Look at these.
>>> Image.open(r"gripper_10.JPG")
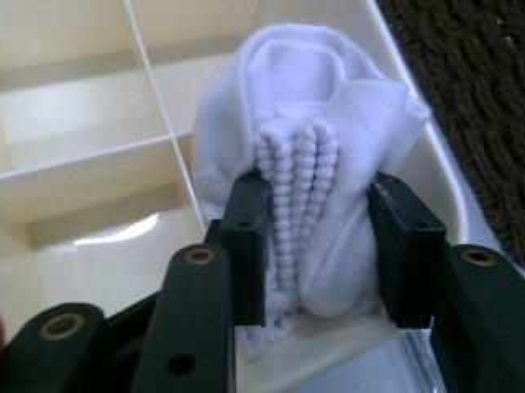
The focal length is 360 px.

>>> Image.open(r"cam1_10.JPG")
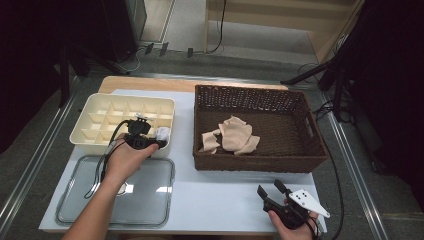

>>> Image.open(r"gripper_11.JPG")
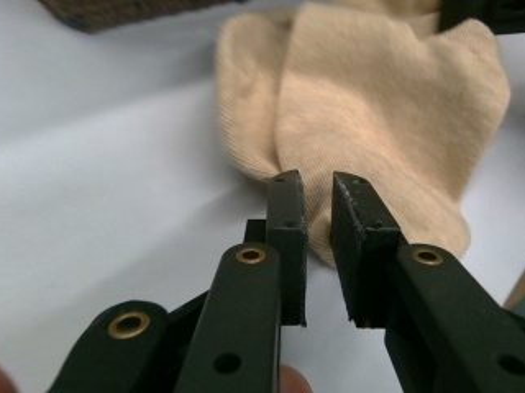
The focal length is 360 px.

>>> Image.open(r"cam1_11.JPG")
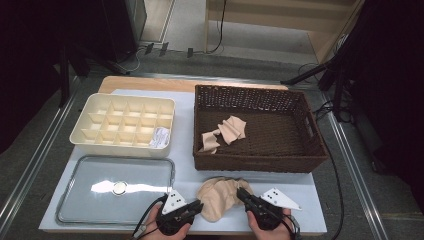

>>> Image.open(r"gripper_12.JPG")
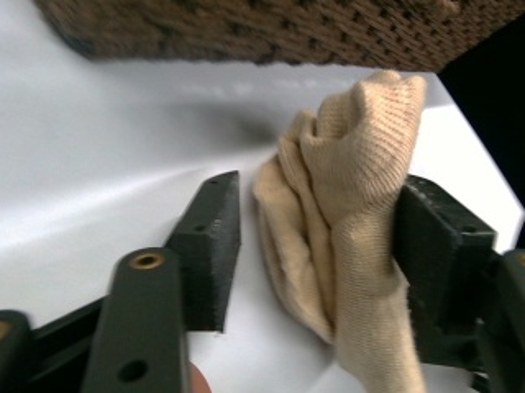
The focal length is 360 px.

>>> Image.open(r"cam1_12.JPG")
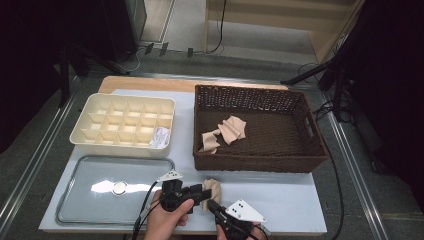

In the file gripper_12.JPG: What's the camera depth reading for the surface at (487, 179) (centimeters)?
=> The surface at (487, 179) sits about 33 cm away.
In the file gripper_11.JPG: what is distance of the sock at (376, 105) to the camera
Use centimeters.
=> The sock at (376, 105) sits about 14 cm away.
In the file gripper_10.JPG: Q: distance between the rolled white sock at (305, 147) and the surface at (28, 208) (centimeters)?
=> Close to 9 cm.
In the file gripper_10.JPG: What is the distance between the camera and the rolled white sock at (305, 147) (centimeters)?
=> The camera is 8 cm from the rolled white sock at (305, 147).
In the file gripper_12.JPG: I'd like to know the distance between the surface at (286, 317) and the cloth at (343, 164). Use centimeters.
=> It comes to 5 cm.
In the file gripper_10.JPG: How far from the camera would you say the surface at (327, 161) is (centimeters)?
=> Its depth is about 9 cm.
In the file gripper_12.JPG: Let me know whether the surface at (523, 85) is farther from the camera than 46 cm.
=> No.
